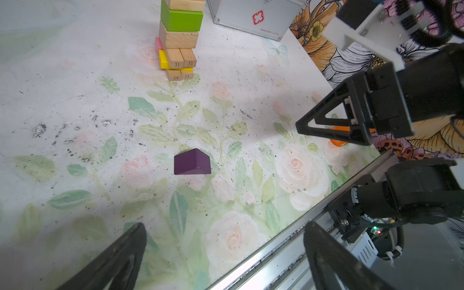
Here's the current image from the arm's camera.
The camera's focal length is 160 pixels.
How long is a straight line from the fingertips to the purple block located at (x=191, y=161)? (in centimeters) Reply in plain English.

The gap between the jaw tips and the purple block located at (x=191, y=161) is about 15.5 centimeters.

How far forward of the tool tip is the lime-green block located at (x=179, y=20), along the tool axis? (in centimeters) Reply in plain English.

Counting only the direction the gripper points, the lime-green block located at (x=179, y=20) is ahead of the jaw tips by 25.3 centimeters.

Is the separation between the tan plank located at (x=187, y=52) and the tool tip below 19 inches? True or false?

true

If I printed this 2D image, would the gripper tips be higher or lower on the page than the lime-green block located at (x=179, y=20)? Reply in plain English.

The gripper tips are lower in the 2D image.

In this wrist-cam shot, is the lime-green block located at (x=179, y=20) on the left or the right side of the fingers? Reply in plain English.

To reach the lime-green block located at (x=179, y=20), the hand has to go left.

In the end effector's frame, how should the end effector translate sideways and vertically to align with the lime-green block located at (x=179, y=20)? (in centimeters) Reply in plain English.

In the tool frame, pointing the fingers straight at the lime-green block located at (x=179, y=20) calls for a shift of 7.1 centimeters to the left and 12.9 centimeters up.

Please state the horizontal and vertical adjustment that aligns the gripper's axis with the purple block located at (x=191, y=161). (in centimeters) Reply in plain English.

The alignment correction needed for the purple block located at (x=191, y=161) in the gripper's own frame is 4.9 centimeters to the left and 4.6 centimeters down.

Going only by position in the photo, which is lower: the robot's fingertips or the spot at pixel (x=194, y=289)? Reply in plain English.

The spot at pixel (x=194, y=289) is lower in the photo.

